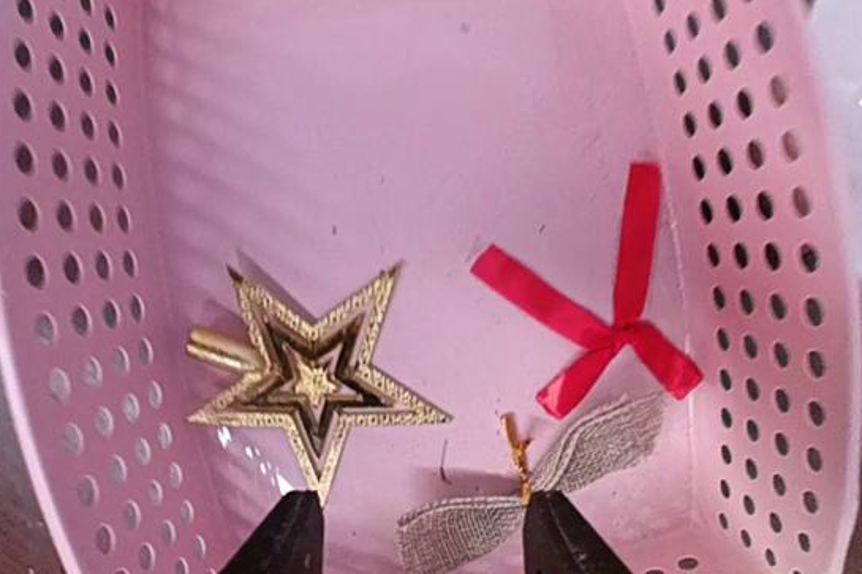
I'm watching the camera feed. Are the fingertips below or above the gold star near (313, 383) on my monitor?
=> Below.
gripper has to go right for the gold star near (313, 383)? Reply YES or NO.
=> NO.
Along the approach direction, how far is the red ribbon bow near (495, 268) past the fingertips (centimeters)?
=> ~10.0 cm.
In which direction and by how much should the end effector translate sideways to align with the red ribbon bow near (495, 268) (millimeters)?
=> Right by 26 mm.
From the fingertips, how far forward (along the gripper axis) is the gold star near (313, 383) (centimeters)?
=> ~8.2 cm.
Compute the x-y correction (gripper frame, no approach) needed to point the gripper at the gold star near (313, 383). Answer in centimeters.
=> Left by 3.7 cm, down by 3.3 cm.
